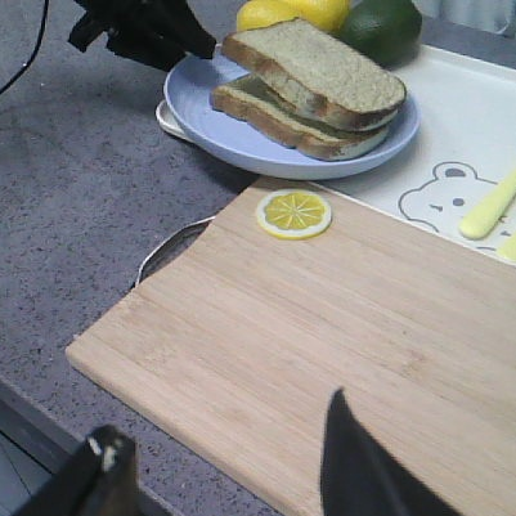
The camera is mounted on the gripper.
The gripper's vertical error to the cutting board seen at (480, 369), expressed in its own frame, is 0.108 m down.
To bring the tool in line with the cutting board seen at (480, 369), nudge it right.
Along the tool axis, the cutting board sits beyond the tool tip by 0.250 m.
